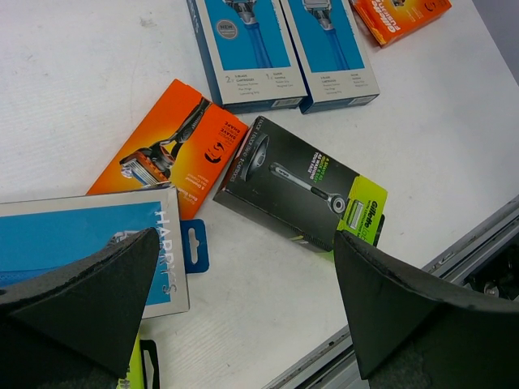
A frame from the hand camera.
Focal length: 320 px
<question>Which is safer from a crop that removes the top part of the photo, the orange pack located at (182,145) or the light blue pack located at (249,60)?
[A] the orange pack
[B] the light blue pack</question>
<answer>[A] the orange pack</answer>
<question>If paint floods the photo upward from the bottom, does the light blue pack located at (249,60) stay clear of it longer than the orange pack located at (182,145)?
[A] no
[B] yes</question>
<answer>[B] yes</answer>
